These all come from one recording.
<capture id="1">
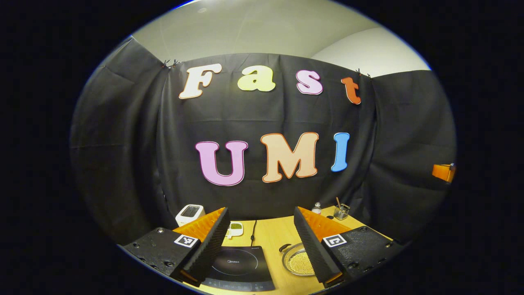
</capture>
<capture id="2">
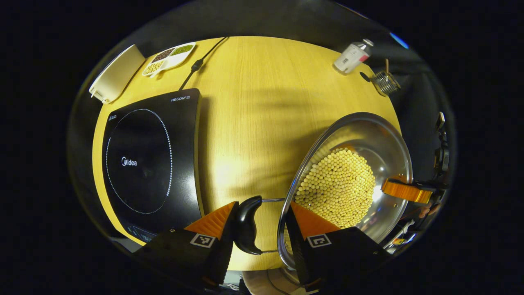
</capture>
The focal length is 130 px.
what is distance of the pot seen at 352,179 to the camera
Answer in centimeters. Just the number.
17.9
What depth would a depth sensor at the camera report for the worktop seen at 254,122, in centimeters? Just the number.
17.8
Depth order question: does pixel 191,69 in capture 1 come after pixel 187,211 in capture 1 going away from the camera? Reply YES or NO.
YES
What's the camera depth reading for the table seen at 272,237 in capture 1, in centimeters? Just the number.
57.5
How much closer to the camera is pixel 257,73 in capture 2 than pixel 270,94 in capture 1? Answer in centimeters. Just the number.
59.7
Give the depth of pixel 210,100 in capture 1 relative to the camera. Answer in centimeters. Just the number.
73.9
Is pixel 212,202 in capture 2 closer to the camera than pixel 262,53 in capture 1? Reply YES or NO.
YES
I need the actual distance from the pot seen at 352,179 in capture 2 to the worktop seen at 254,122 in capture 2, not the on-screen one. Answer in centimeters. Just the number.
19.2
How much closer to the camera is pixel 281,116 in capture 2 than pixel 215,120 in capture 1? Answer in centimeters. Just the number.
56.1
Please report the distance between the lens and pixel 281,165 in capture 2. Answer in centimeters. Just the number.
17.5
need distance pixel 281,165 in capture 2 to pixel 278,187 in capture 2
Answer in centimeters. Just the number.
3.6
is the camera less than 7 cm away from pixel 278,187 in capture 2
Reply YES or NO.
NO
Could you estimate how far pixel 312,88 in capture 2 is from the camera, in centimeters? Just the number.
20.2
